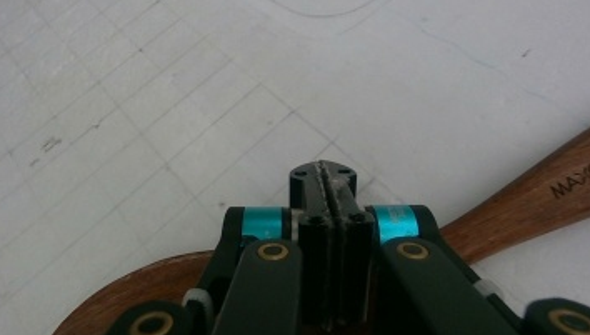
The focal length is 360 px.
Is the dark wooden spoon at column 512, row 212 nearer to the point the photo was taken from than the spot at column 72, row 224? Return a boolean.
True
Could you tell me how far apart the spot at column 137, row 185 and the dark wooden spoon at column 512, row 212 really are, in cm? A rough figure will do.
12cm.
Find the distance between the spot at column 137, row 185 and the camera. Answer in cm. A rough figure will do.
13cm.
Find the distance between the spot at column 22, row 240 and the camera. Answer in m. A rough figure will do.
0.13m.
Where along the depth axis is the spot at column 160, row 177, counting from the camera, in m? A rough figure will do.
0.13m.
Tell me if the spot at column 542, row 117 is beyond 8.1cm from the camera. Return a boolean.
True
